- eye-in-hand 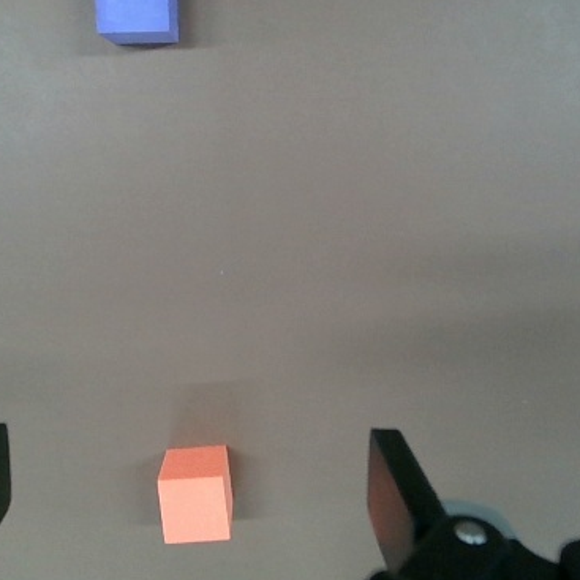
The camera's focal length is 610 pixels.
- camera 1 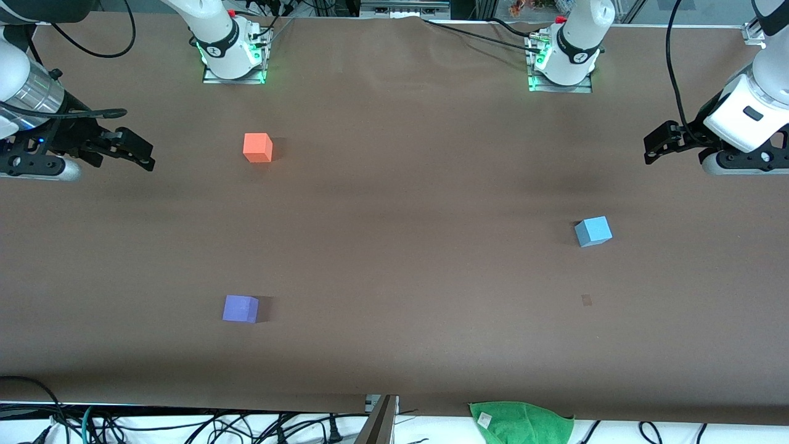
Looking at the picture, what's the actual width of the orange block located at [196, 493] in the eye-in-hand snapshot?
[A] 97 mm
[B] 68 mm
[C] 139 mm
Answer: [B] 68 mm
